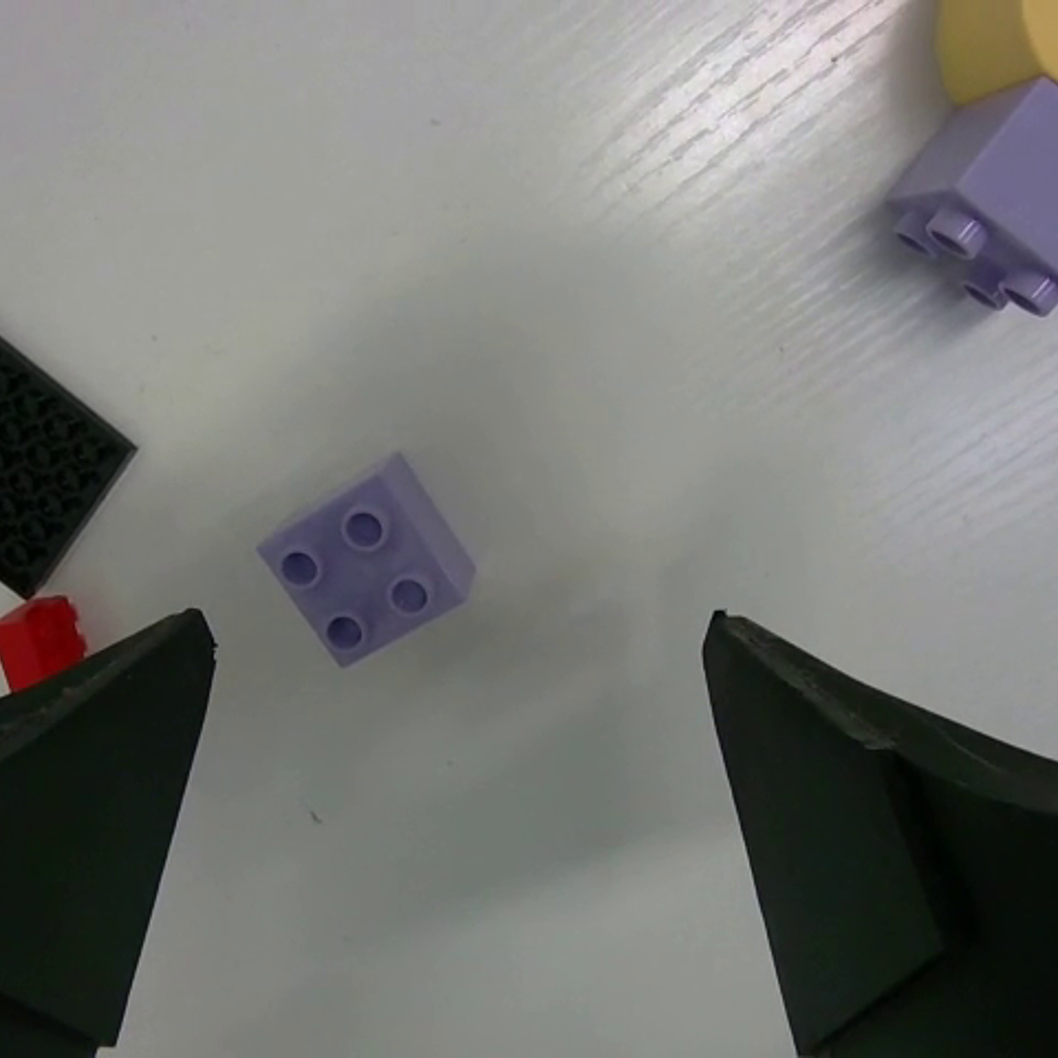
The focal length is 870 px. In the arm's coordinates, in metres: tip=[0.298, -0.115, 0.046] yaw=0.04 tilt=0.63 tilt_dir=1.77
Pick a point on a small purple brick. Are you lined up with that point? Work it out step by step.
Small purple brick: pixel (369, 563)
Where the gripper would land, going straight down: (477, 582)
Error right in the picture ≈ -0.021 m
Error up in the picture ≈ 0.007 m
Picture right, in the arm's axes = (cos(yaw), sin(yaw)) = (cos(0.04), sin(0.04)) = (0.999, 0.040)
Picture up, in the arm's axes = (-sin(yaw), cos(yaw)) = (-0.040, 0.999)
Move = error right × picture right + error up × picture up = -0.021 × (0.999, 0.040) + 0.007 × (-0.040, 0.999) = (-0.021, 0.006) m
New position = tip + move = (0.298, -0.115) + (-0.021, 0.006) = (0.277, -0.109) m
Distance to move = √((-0.021)² + 0.006²) = 0.022 m
Lined up (within 0.02 m)? 0.022 ≥ 0.02, so no
